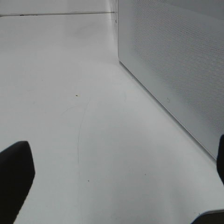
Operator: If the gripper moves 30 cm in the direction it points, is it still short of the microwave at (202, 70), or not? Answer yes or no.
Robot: no
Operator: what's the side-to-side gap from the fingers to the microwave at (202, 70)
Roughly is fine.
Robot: right: 11 cm
